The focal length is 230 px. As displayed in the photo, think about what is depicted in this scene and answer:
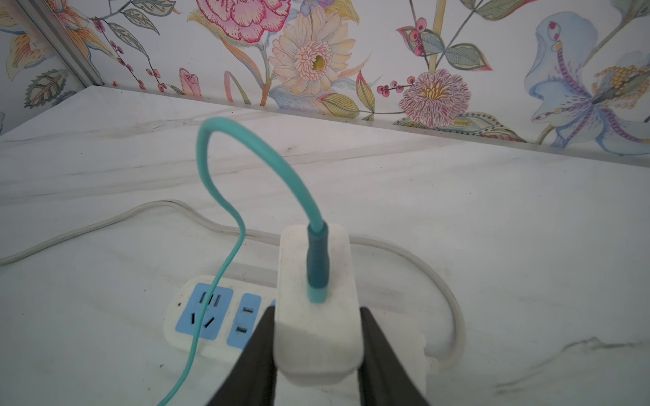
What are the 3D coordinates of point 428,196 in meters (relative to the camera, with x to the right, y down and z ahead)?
(0.130, 0.002, 0.265)

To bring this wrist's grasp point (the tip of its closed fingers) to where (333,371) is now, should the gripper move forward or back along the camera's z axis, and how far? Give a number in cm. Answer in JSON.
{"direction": "back", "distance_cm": 2.4}

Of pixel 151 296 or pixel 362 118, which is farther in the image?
pixel 362 118

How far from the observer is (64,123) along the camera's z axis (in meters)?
0.400

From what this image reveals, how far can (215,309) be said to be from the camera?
0.172 metres

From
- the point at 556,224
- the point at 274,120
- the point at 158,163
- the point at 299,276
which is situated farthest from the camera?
the point at 274,120

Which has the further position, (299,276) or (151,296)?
(151,296)

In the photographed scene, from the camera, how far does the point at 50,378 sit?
176mm

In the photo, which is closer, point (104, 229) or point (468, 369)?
point (468, 369)

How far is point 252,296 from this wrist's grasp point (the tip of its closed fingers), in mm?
99

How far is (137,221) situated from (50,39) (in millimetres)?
476

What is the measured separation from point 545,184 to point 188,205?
424 millimetres

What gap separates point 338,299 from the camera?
82 millimetres

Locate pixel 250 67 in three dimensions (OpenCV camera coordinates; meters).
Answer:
(-0.115, -0.201, 0.386)

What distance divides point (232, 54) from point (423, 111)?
323 mm

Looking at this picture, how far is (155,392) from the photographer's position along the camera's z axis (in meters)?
0.168

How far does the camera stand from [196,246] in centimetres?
24.0

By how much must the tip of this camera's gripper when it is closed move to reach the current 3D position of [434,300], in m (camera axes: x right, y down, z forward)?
(0.100, 0.035, 0.101)

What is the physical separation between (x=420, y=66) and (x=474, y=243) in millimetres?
225

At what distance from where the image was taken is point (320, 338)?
2.97 inches

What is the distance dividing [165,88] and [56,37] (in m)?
0.209

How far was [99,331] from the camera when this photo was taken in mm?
195

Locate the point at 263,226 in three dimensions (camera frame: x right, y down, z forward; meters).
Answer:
(-0.060, 0.033, 0.250)

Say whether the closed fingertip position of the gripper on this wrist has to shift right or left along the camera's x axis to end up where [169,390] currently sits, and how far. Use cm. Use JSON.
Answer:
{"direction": "left", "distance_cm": 11.1}

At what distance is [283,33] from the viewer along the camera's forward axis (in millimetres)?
334

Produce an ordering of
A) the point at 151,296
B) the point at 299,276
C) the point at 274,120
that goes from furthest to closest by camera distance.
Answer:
the point at 274,120
the point at 151,296
the point at 299,276

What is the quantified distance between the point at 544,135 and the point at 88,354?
1.863ft
